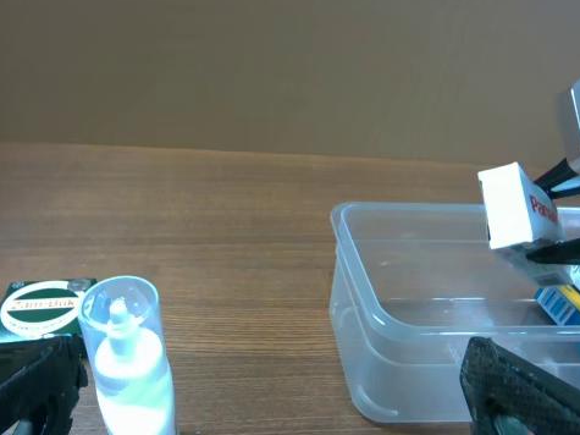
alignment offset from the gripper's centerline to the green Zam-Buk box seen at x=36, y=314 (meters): left: 0.170 and down: 0.114
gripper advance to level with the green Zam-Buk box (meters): 0.150
